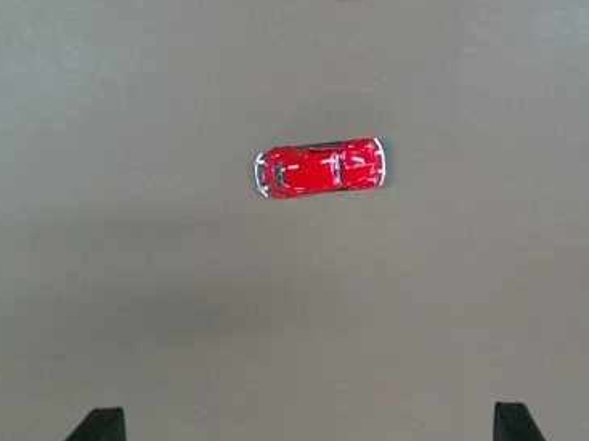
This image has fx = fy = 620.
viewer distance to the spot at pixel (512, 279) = 22 inches
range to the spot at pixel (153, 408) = 25 inches
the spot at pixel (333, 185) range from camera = 22 inches
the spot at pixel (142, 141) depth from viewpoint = 23 inches
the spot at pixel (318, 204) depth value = 23 inches
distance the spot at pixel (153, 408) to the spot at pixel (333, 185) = 12 inches
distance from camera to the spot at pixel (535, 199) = 22 inches
